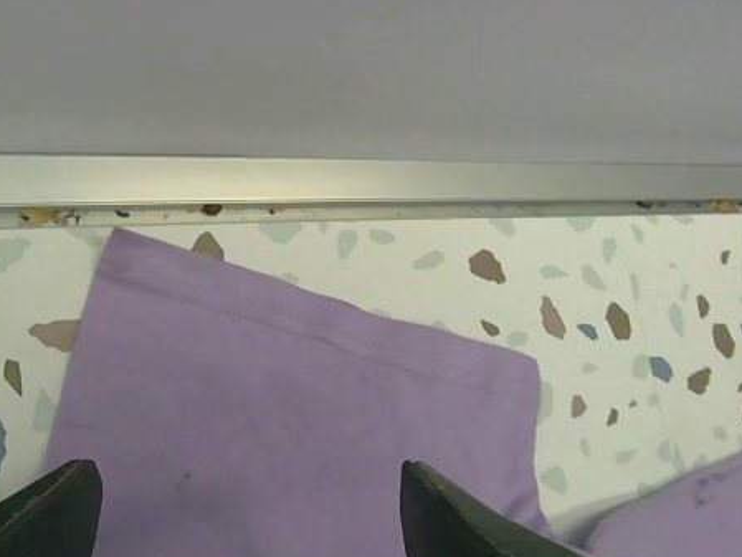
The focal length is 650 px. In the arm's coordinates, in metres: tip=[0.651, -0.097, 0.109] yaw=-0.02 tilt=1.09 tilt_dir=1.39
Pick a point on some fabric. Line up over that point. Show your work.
Fabric: at (248, 412)
Going straight down, the gripper lands at: (183, 490)
Offset right in the picture ~ 0.023 m
Offset up in the picture ~ 0.028 m
Picture right, in the arm's axes = (cos(yaw), sin(yaw)) = (cos(-0.02), sin(-0.02)) = (1.000, -0.020)
Picture up, in the arm's axes = (-sin(yaw), cos(yaw)) = (0.020, 1.000)
Move = offset right * picture right + offset up * picture up = 0.023 * (1.000, -0.020) + 0.028 * (0.020, 1.000) = (0.024, 0.028) m
New position = tip + move = (0.651, -0.097) + (0.024, 0.028) = (0.675, -0.069) m
Length of the move = sqrt(0.024**2 + 0.028**2) = 0.037 m
Lined up before the move (within 0.02 m)? 0.037 >= 0.02, so no
